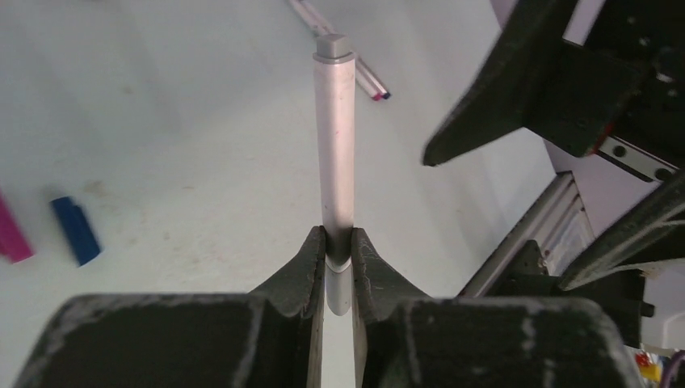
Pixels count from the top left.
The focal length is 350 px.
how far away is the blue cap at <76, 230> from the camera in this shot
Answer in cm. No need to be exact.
20
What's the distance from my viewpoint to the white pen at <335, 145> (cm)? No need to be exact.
12
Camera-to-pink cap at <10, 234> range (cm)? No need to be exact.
19
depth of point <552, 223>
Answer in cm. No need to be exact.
57
